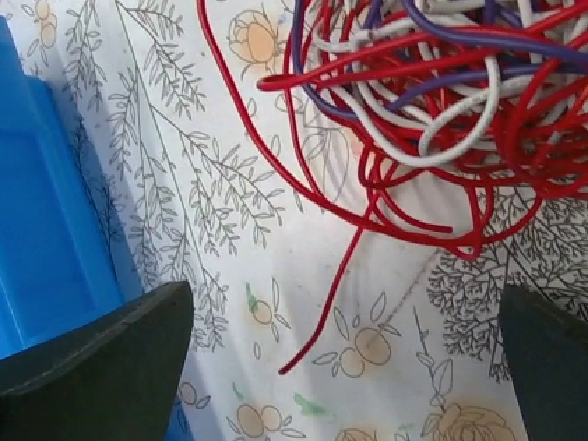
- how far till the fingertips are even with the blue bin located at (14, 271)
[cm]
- The blue bin located at (14, 271): 1.6 cm.
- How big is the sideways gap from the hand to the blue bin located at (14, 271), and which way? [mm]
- 103 mm left.
